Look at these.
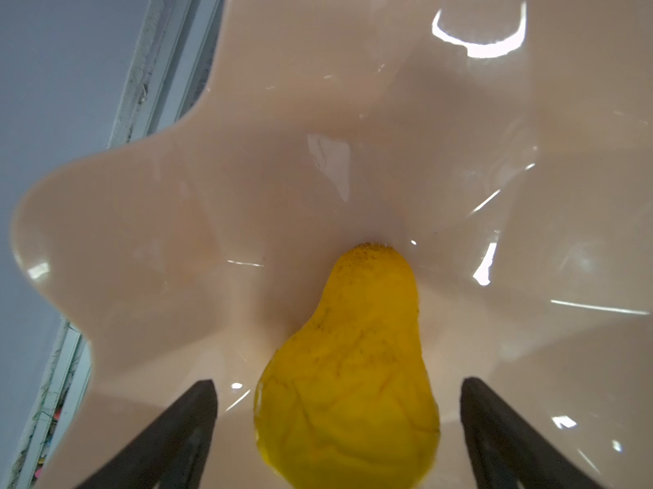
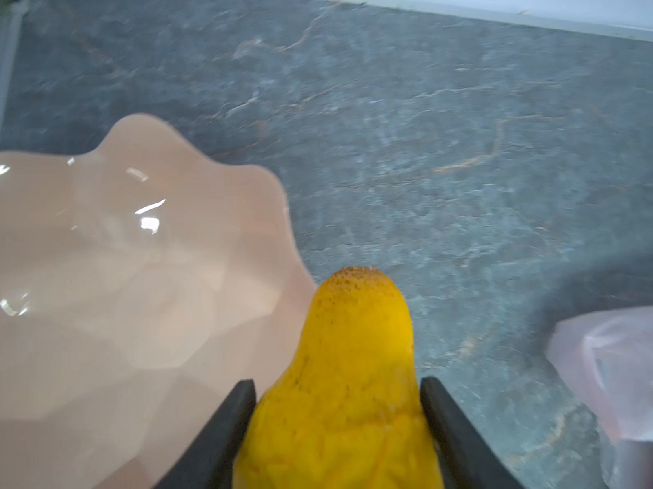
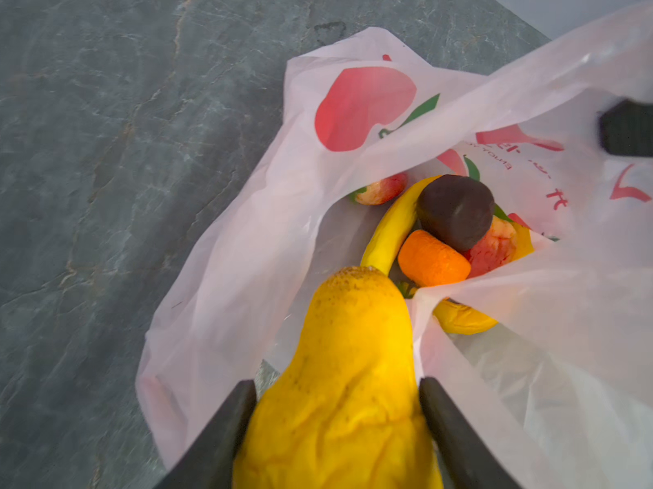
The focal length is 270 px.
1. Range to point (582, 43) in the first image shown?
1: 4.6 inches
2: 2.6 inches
2
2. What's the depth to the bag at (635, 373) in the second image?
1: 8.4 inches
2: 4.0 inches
1
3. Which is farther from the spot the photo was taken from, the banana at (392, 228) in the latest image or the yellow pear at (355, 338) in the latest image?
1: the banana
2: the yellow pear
1
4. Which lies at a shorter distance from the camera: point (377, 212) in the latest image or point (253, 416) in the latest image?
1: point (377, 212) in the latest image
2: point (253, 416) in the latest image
2
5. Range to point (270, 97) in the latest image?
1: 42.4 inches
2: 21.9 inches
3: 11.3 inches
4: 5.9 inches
3
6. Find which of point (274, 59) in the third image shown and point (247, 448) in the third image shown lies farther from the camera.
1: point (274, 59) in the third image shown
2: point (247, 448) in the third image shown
1
